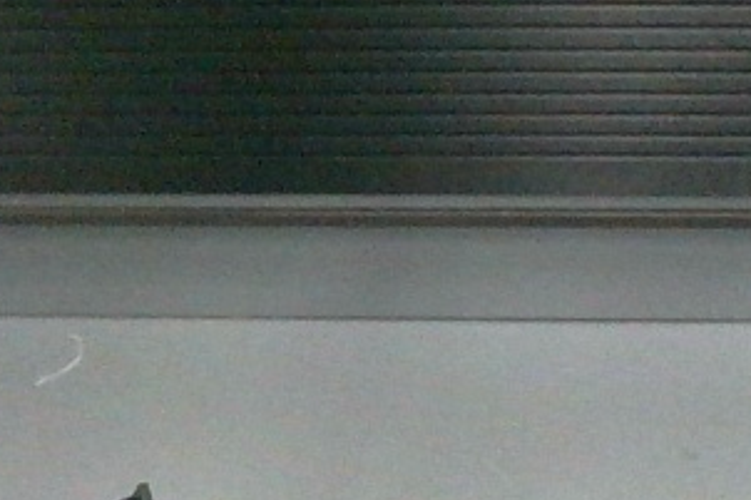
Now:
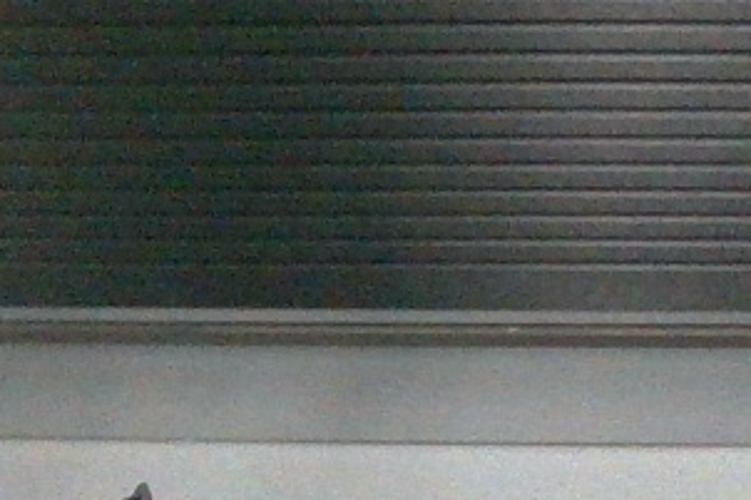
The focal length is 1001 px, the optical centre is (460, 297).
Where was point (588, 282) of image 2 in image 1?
[567, 171]
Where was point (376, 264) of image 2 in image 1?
[396, 156]
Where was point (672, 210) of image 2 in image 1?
[634, 110]
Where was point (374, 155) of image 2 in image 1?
[395, 64]
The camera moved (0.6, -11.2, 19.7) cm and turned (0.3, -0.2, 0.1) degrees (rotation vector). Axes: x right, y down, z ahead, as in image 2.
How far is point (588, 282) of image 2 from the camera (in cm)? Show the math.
Match in image 1: (567, 171)
Lens distortion: small
With the camera's turn undone = (567, 171) rotated by (-0.3, 0.2, -0.1) degrees = (570, 176)
Parallax in y = 176 - 282 = -106 px
Pixels from centre = 176 - 297 = -121 px
Depth = (focal length × move down - pixels from centre × move ahead) / parallax = (1001 × (-11.2) - (-121) × 19.7) / (-106) = (-11211.2 - (-2383.7)) / (-106) = -8827.5 / (-106) = 83.3 cm
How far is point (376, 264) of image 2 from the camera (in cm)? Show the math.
Match in image 1: (396, 156)
Lens distortion: small
With the camera's turn undone = (396, 156) rotated by (-0.3, 0.2, -0.1) degrees = (399, 161)
Parallax in y = 161 - 264 = -103 px
Pixels from centre = 161 - 297 = -136 px
Depth = (focal length × move down - pixels from centre × move ahead) / parallax = (1001 × (-11.2) - (-136) × 19.7) / (-103) = (-11211.2 - (-2679.2)) / (-103) = -8532 / (-103) = 82.8 cm
